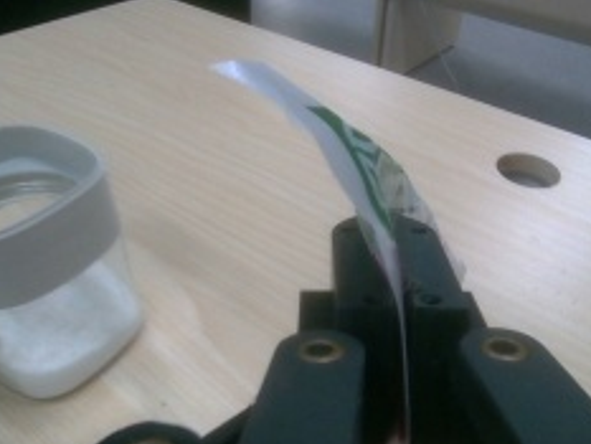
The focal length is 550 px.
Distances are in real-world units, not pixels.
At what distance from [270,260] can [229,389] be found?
96 mm

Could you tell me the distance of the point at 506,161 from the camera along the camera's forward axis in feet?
1.47

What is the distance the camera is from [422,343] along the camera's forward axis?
0.08 meters

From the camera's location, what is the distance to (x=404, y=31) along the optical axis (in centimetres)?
182.5

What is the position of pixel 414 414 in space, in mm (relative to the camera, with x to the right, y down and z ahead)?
(17, 27, 77)

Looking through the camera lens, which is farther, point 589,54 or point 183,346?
point 589,54

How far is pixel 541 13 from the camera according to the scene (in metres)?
1.55

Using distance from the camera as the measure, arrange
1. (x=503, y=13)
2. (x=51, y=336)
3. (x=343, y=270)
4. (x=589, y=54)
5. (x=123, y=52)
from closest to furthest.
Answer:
(x=343, y=270), (x=51, y=336), (x=123, y=52), (x=503, y=13), (x=589, y=54)

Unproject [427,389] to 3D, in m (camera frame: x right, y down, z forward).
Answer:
(0.019, 0.024, 0.077)

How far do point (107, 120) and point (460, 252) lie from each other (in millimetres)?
317

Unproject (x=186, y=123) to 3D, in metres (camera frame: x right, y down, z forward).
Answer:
(-0.093, -0.086, 0.483)

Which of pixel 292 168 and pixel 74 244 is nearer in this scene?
pixel 74 244

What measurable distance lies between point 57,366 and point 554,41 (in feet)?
8.11

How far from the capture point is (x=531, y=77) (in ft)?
6.78

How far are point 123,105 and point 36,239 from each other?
31.7 centimetres

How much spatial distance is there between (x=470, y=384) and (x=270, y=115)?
45.0 cm

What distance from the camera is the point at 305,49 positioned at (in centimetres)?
61.5

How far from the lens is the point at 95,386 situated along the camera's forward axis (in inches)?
10.90

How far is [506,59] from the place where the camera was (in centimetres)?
218.1

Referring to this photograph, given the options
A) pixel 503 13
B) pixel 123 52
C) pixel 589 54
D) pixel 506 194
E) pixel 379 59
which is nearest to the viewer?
pixel 506 194

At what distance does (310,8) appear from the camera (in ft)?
8.17

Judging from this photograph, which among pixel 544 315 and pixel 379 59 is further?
pixel 379 59

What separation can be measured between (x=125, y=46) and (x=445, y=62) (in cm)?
178.0
